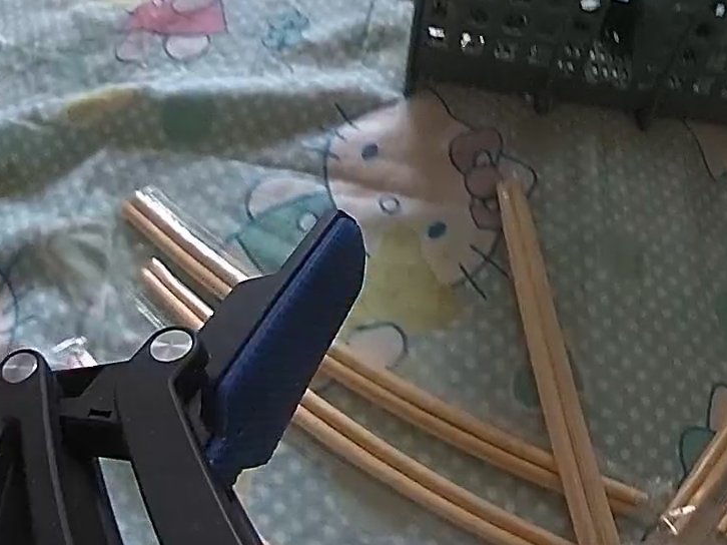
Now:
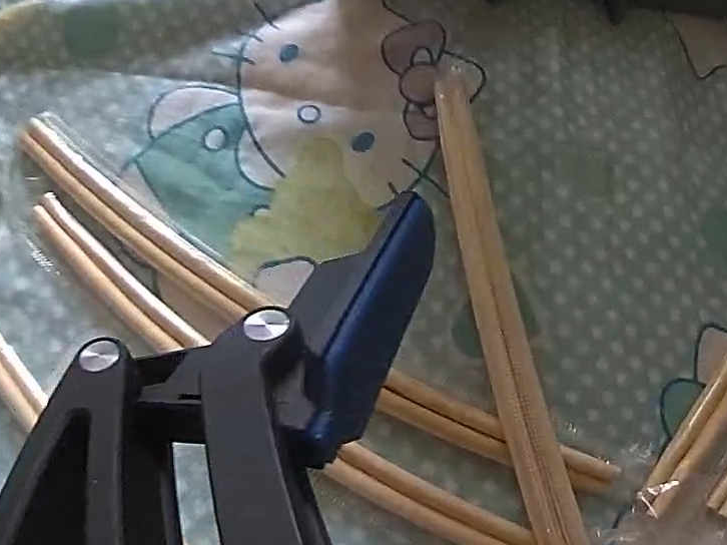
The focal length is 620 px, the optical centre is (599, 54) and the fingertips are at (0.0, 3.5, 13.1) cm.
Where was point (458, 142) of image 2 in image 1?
[518, 233]
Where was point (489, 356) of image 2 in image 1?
[545, 405]
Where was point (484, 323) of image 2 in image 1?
[541, 379]
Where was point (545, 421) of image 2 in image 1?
[590, 457]
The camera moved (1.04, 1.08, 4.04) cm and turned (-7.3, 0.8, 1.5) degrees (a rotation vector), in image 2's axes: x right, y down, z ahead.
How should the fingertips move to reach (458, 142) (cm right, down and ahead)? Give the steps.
Match in image 1: (518, 233)
Lens distortion: small
With the camera's turn undone = (518, 233) rotated by (7.3, -0.8, -1.5) degrees = (515, 152)
Disparity in x = 515 - 458 = 57 px
Pixels from centre = 515 - 599 = -84 px
Depth = (focal length * move right - pixels from centre * move ahead) / disparity = (620 * 1.04 - (-84) * 4.04) / 57 = (644.8 - (-339.36)) / 57 = 984.16 / 57 = 17.3 cm
Right of the camera ~ -4.1 cm
Down from the camera ~ 2.5 cm
Offset = (right, down, depth) - fingertips = (-4.1, 2.5, 17.3) - (0.0, 3.5, 13.1) = (-4.1, -1.0, 4.2) cm
Between the fingers? no
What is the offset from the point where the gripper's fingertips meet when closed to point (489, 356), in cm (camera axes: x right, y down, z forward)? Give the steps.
Match in image 1: (545, 405)
Lens distortion: too large to triangulate
Depth by eye ~ 13.4 cm
Right of the camera ~ -2.7 cm
Down from the camera ~ 7.2 cm
Offset = (right, down, depth) - fingertips = (-2.7, 7.2, 13.4) - (0.0, 3.5, 13.1) = (-2.7, 3.7, 0.3) cm
Between the fingers? no
